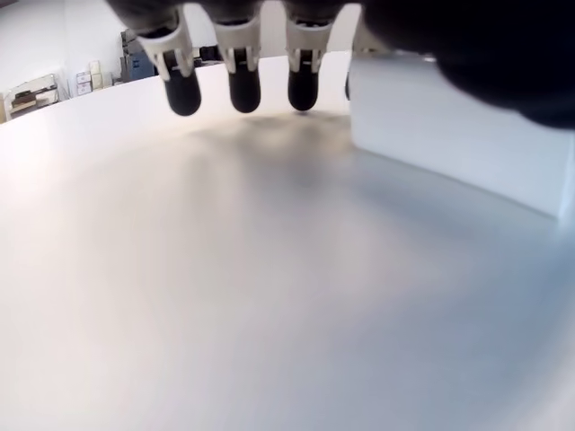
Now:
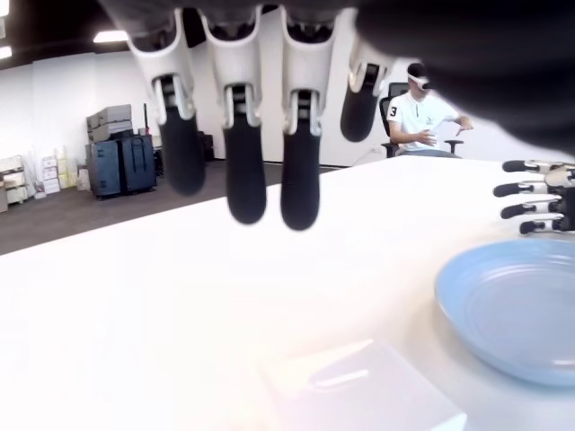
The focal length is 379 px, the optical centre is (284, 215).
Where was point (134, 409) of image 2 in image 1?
[140, 125]
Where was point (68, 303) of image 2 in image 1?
[96, 107]
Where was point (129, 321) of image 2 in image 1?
[152, 100]
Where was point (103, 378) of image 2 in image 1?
[117, 121]
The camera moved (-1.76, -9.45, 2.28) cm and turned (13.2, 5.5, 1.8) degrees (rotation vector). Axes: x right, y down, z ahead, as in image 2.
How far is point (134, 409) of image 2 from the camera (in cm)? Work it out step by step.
In image 1: (140, 125)
Lens distortion: too large to triangulate
Depth ≈ 14.8 cm
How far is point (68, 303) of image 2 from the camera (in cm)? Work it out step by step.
In image 1: (96, 107)
Lens distortion: too large to triangulate
Depth ≈ 25.6 cm
